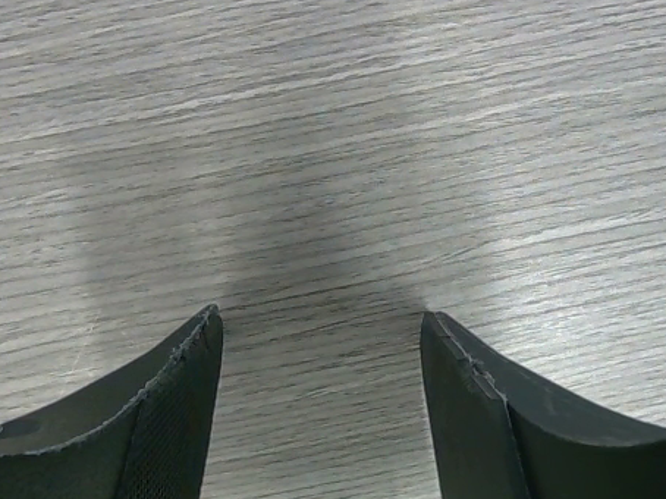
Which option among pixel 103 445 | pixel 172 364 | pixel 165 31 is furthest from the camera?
pixel 165 31

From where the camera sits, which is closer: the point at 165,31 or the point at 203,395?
the point at 203,395

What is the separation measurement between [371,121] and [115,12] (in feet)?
0.236

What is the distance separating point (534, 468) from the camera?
0.071 metres

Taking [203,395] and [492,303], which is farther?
[492,303]

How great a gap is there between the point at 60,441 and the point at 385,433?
0.102 metres

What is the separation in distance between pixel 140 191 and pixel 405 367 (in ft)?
0.277

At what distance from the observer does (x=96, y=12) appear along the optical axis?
0.149 meters

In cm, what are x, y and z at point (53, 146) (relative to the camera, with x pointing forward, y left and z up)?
(15.0, 7.3, 2.7)

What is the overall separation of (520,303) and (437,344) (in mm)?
37

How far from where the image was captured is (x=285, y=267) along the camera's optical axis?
15.3cm

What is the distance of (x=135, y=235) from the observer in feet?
0.498

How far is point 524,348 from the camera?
0.509 feet

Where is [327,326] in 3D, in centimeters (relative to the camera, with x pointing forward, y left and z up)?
(15.4, 0.1, -2.1)

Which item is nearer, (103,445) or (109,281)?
(103,445)

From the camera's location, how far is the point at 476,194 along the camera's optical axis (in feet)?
0.501

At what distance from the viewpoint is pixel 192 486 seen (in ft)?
0.376

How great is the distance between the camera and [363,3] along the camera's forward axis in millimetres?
150

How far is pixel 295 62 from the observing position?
0.492 feet

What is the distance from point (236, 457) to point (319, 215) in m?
0.069

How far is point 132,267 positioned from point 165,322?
17 mm

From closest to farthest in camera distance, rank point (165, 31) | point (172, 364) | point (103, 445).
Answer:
1. point (103, 445)
2. point (172, 364)
3. point (165, 31)

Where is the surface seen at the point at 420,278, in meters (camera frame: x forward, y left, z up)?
(0.154, -0.023, -0.008)
